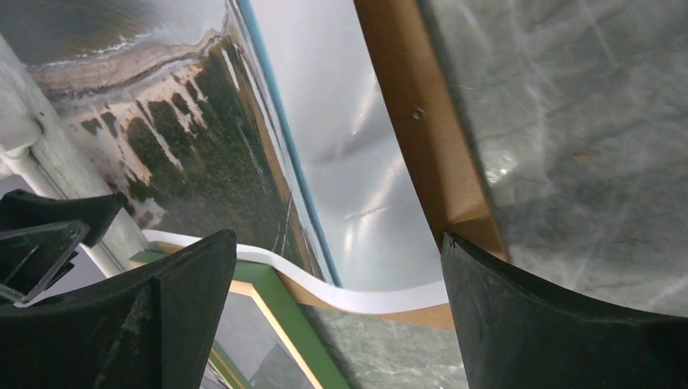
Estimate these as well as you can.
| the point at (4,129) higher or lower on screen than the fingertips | higher |
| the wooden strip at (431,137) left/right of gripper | right |
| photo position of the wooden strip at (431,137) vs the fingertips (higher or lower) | higher |
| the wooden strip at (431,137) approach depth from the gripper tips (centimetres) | 1.6 |
